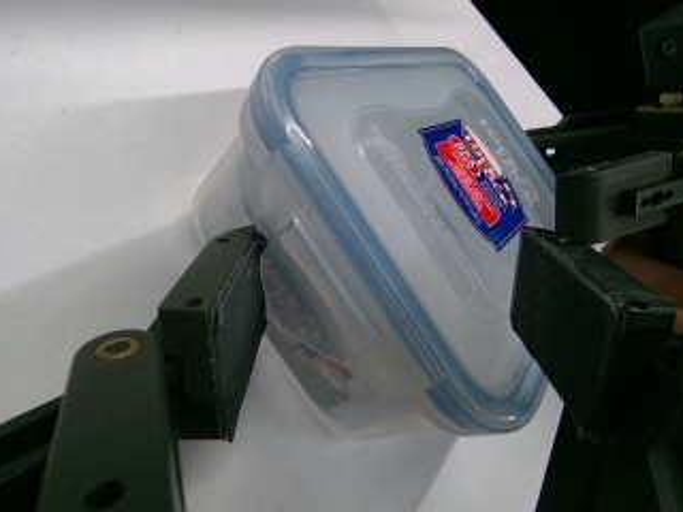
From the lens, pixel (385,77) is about 111 mm away.
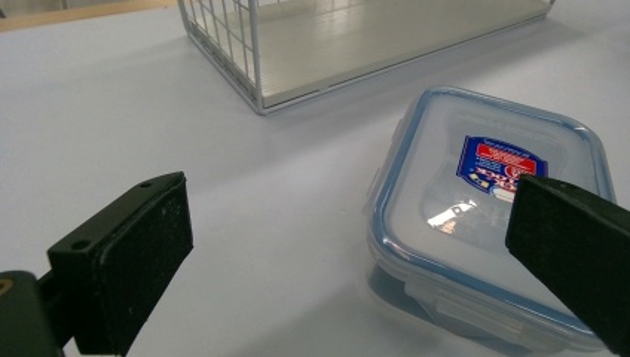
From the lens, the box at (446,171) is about 144 mm away.
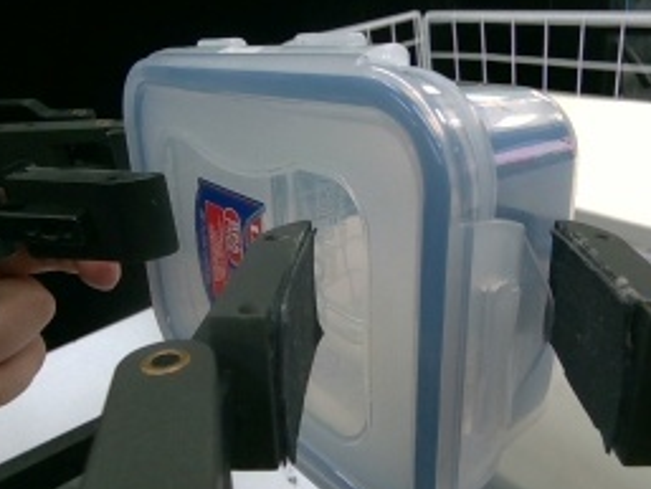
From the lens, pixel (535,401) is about 119 mm away.
